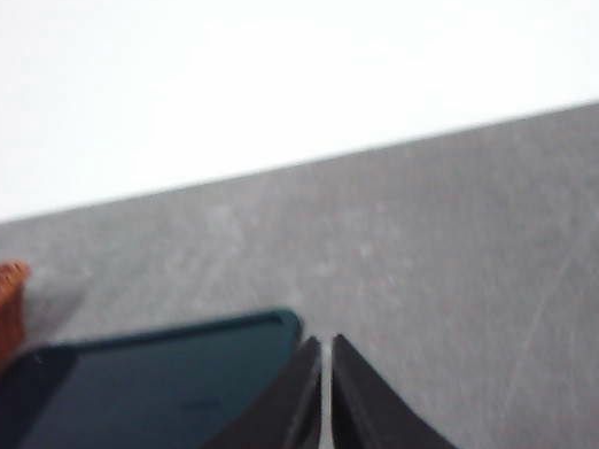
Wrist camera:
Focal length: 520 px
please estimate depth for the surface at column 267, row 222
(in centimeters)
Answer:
The depth is 61.5 centimeters.
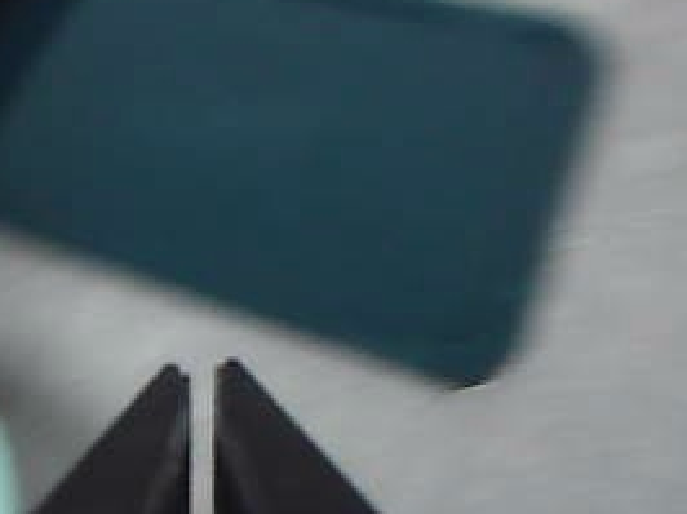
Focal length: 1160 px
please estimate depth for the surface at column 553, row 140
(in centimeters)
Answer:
The depth is 45.1 centimeters.
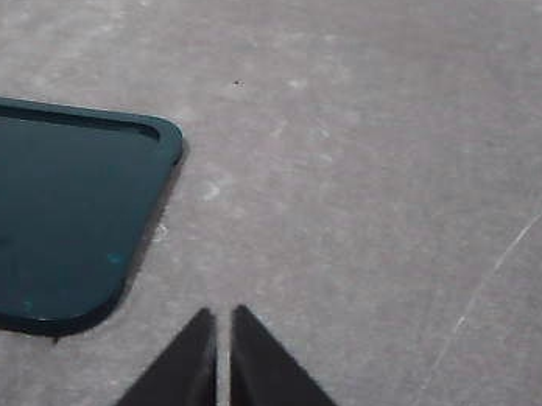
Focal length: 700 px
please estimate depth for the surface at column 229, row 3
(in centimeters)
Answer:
The depth is 57.5 centimeters.
